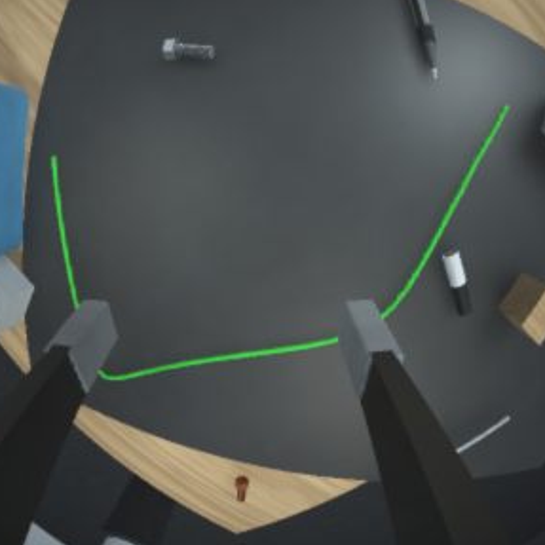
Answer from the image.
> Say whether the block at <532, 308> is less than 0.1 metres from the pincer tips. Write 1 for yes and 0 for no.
0
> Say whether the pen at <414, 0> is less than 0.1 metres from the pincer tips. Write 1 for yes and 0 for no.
0
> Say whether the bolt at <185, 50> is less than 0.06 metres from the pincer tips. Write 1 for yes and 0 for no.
0
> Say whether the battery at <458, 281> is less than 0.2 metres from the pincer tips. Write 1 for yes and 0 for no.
1
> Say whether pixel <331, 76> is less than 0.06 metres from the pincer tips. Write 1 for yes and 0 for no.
0
